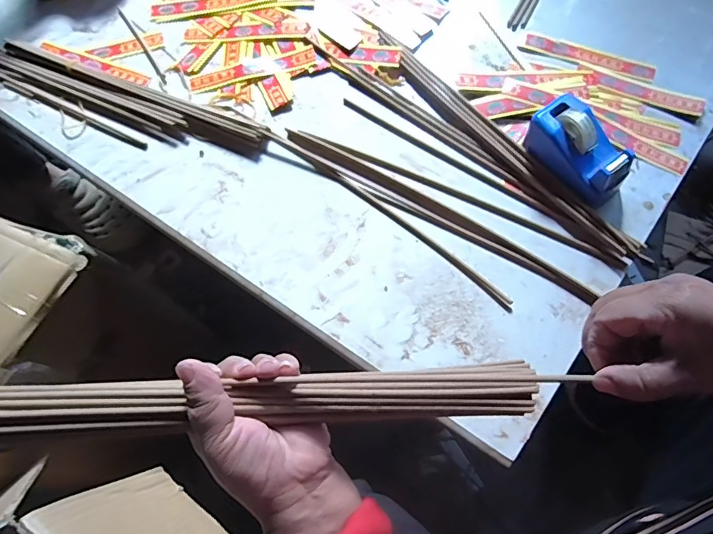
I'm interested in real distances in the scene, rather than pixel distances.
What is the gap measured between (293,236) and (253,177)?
8.1 cm

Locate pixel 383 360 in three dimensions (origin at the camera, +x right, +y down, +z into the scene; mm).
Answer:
(26, 84, 409)

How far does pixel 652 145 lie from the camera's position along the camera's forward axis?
1.533 feet

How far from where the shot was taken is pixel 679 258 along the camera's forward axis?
2.047ft

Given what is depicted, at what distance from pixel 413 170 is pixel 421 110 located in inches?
2.90

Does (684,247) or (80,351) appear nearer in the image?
(80,351)

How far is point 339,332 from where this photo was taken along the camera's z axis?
1.388 feet

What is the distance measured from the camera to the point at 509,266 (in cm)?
43.0

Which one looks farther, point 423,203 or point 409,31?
point 409,31

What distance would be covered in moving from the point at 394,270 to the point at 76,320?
1.215 ft

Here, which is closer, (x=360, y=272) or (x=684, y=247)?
(x=360, y=272)

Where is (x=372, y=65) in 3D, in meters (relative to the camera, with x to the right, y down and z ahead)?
(0.022, -0.217, 0.541)

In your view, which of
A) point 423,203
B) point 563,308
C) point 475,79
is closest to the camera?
point 563,308

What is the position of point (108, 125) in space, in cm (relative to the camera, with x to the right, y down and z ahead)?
(-25.3, -14.3, 54.4)

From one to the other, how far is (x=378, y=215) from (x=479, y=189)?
0.345 feet

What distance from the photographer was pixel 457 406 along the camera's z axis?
29.7 cm

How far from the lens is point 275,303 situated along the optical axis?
44.4cm

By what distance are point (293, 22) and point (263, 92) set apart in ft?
0.31

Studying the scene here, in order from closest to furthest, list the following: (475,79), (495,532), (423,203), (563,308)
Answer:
(563,308) → (423,203) → (475,79) → (495,532)

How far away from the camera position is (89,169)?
522 millimetres

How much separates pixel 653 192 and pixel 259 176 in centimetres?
39.7

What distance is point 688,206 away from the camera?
89.0cm

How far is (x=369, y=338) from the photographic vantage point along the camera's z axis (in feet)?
1.37
